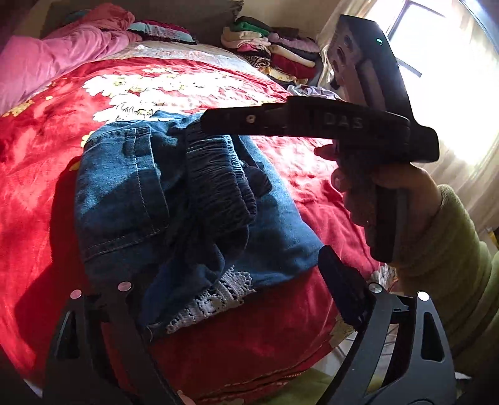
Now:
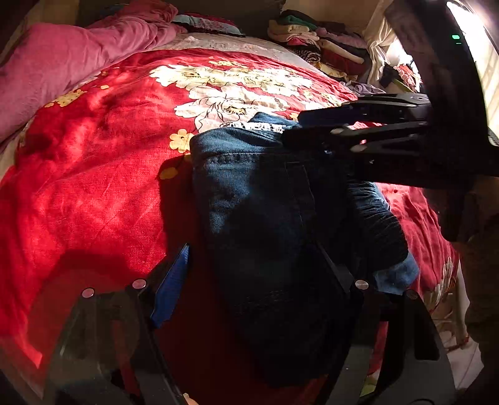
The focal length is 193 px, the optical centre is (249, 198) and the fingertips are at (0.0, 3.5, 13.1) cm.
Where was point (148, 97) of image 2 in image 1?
[76, 106]
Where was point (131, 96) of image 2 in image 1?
[64, 106]
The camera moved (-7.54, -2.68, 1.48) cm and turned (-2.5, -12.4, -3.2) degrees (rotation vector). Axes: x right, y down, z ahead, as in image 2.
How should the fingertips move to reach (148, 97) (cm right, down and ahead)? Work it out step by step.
Same point in image 1: (76, 106)
Lens distortion: too large to triangulate
Depth ≈ 20.1 cm
Right of the camera ≈ -13.2 cm
Down from the camera ≈ -13.3 cm
From the fingertips = (right, down, depth) - fingertips = (-13.2, -13.3, 20.1) - (0.0, 3.5, 13.1) = (-13.2, -16.8, 7.0) cm
Between the fingers? no
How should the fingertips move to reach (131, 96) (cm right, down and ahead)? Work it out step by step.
Same point in image 1: (64, 106)
Lens distortion: too large to triangulate
Depth ≈ 19.3 cm
Right of the camera ≈ -15.5 cm
Down from the camera ≈ -13.5 cm
From the fingertips = (right, down, depth) - fingertips = (-15.5, -13.5, 19.3) - (0.0, 3.5, 13.1) = (-15.5, -17.0, 6.2) cm
Between the fingers? no
